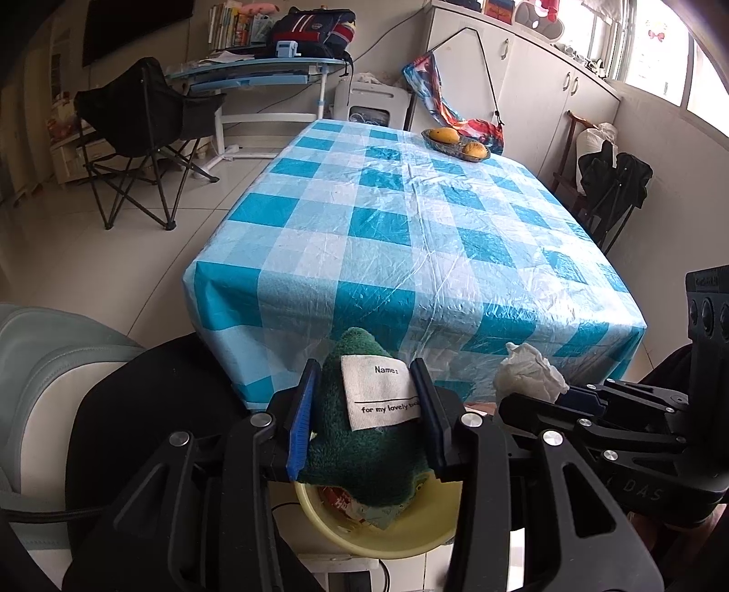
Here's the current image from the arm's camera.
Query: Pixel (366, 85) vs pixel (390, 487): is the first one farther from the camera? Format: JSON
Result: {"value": true}
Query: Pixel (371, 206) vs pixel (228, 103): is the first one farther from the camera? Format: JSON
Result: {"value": false}
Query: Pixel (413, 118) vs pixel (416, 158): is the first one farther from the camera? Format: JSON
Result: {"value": true}
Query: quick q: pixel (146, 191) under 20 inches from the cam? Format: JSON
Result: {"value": false}
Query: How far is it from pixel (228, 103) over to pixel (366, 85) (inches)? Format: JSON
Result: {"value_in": 32.3}
